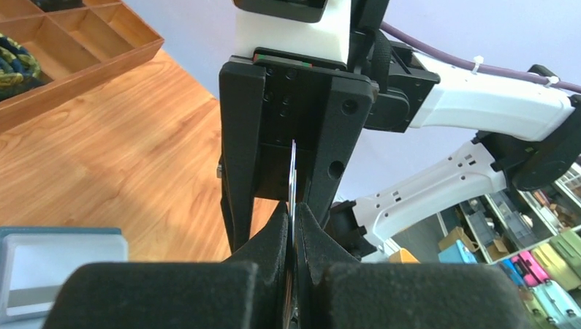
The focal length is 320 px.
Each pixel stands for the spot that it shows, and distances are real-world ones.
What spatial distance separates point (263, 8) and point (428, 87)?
170 millimetres

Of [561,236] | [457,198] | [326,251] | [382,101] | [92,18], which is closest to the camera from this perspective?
[326,251]

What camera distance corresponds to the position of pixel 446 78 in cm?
27.2

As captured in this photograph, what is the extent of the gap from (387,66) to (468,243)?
4554 millimetres

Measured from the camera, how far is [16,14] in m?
0.398

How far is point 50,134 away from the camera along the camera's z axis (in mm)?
369

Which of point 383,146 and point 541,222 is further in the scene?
point 541,222

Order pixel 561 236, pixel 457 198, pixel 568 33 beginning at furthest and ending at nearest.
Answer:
pixel 561 236, pixel 568 33, pixel 457 198

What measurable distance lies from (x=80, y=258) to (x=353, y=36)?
306 millimetres

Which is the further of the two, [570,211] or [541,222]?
[541,222]

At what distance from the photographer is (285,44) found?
151 millimetres

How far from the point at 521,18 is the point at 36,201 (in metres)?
0.783

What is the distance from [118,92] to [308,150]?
42.8 cm

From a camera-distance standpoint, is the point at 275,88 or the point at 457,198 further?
the point at 457,198

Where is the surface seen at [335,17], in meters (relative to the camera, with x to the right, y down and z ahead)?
(0.021, -0.068, 0.146)

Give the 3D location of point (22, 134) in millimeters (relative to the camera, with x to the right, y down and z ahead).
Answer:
(-292, -32, 345)

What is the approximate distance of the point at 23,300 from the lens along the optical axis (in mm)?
32

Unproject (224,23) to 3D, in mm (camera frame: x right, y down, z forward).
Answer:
(-138, -295, 663)

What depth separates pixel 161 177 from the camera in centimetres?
44.9

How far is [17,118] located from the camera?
0.336 m

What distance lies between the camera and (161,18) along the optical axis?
67.5cm

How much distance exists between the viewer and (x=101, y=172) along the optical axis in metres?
0.386

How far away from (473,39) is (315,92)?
23.35 inches
